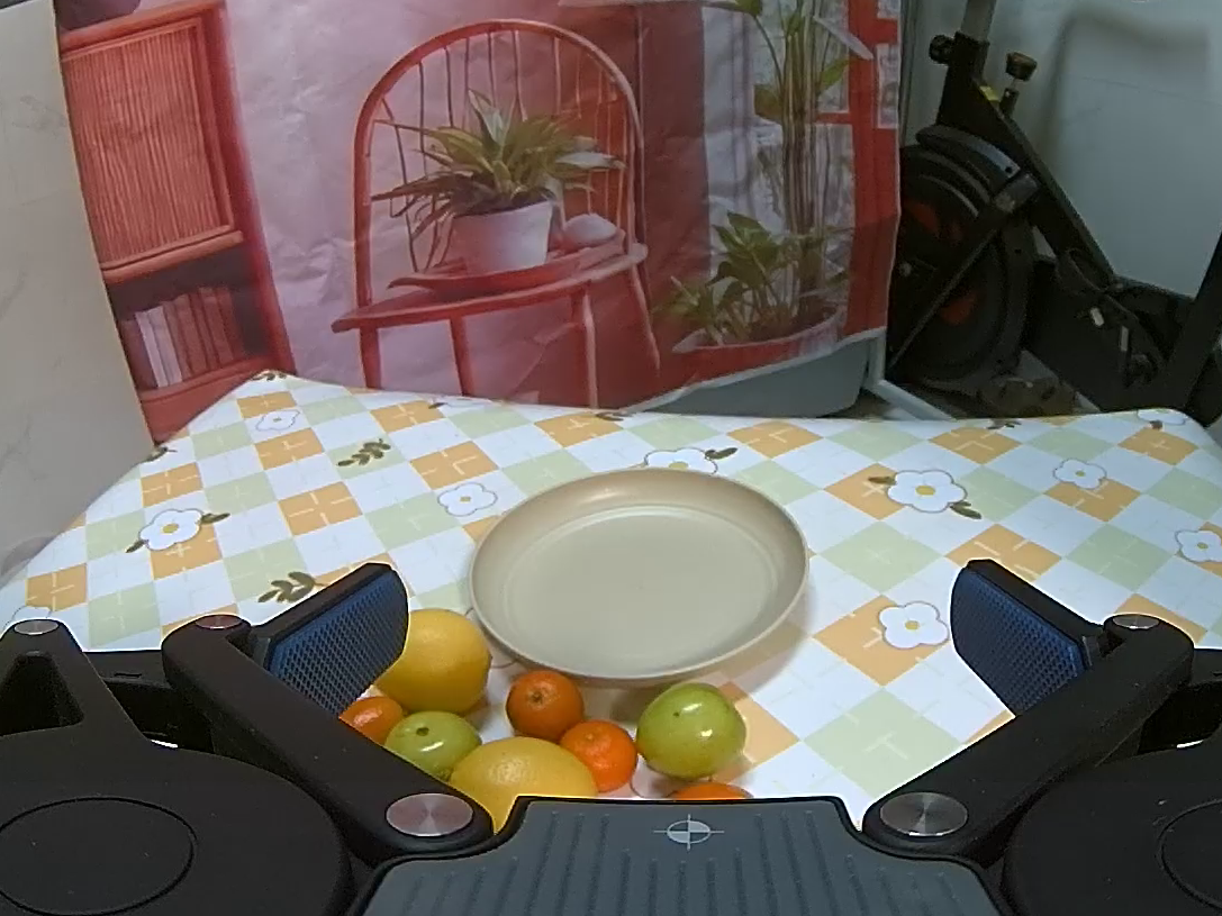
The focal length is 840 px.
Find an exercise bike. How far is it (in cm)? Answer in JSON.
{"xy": [1001, 273], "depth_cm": 139.7}
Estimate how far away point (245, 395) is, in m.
0.77
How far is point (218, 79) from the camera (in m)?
0.83
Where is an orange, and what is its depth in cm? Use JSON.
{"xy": [602, 745], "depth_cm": 35.4}
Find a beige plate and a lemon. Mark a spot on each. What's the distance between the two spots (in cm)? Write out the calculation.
Beige plate: at (639, 572), depth: about 50.4 cm
Lemon: at (438, 674), depth: about 37.8 cm
Gap in the image plane: about 9.5 cm
Depth gap = 50.4 - 37.8 = 12.6 cm
Total distance = sqrt(gap in the image plane^2 + depth gap^2) = sqrt(9.5^2 + 12.6^2) = 15.8 cm
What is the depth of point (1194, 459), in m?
0.57
